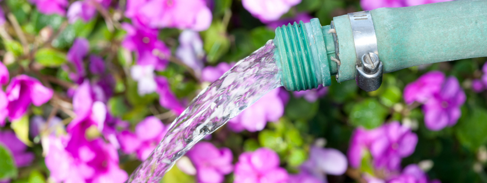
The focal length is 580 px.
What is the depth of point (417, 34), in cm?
21.0
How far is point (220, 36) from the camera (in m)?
0.32
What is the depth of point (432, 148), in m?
0.38
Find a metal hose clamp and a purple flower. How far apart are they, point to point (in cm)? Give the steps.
Metal hose clamp: pixel (366, 52), depth: about 21.0 cm
Purple flower: pixel (382, 145), depth: about 33.7 cm
Gap across the image: about 5.8 cm
Depth gap = 33.7 - 21.0 = 12.7 cm
Straight-line distance = sqrt(gap across the image^2 + depth gap^2) = sqrt(5.8^2 + 12.7^2) = 14.0 cm
